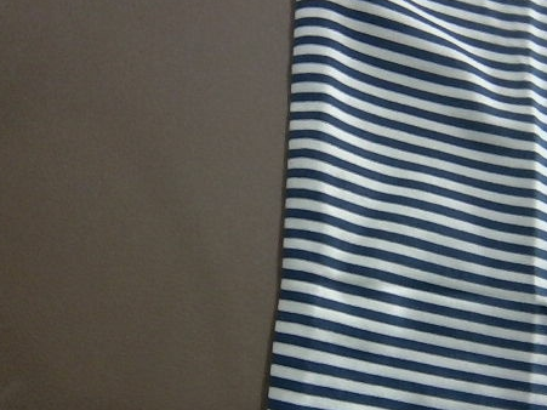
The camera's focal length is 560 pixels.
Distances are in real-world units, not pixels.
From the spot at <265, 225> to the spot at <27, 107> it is 8 centimetres.
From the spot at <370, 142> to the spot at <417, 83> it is 3 centimetres.
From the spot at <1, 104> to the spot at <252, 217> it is 8 centimetres.
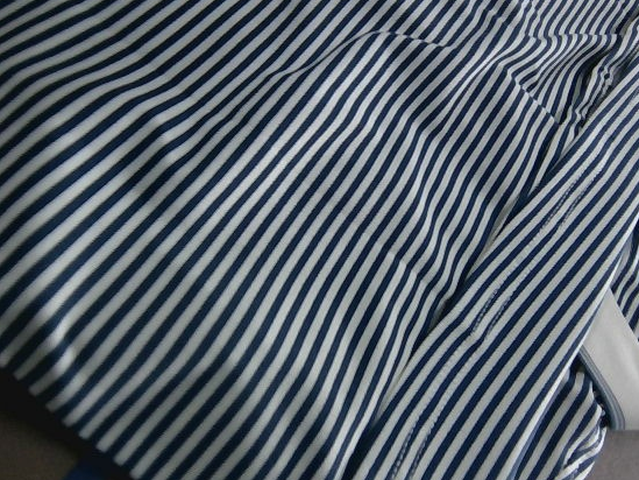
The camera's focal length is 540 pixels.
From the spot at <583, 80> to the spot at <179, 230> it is 25 centimetres.
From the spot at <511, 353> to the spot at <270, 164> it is 12 centimetres.
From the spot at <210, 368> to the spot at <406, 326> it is 8 centimetres.
